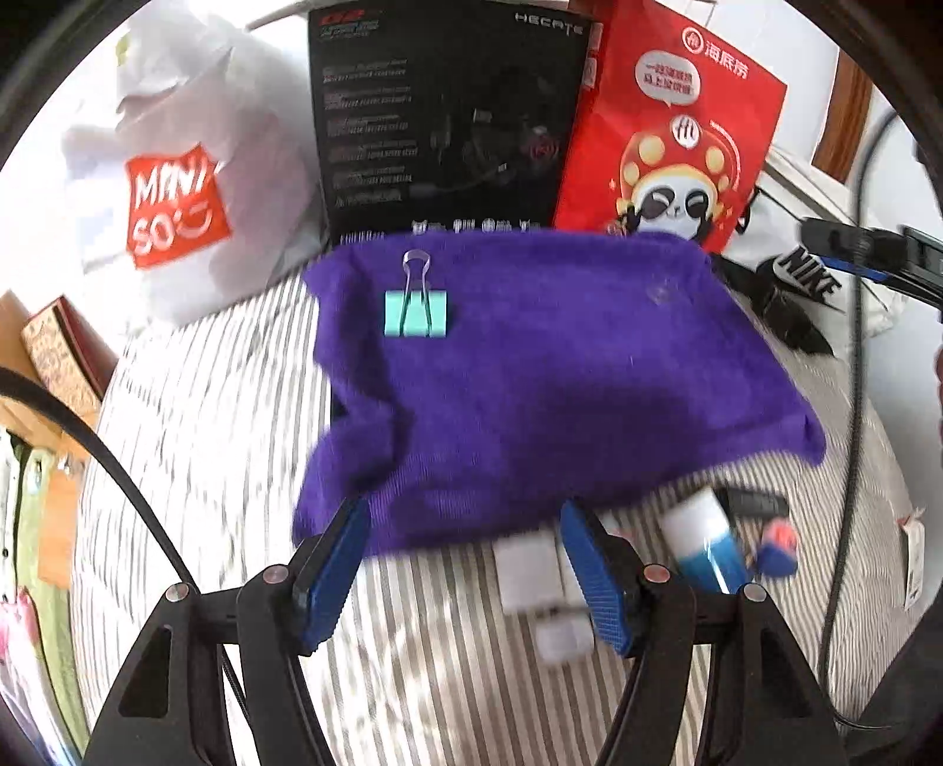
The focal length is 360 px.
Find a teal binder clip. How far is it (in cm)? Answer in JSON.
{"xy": [411, 312], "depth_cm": 23.0}
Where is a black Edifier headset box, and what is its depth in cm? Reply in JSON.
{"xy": [447, 107], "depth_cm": 20.2}
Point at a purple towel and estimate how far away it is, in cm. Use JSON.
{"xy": [594, 368], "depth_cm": 23.1}
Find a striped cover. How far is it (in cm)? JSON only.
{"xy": [214, 416], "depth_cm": 20.0}
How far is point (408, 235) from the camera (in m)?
0.25
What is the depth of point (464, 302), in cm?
25.7
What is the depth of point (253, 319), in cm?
25.0
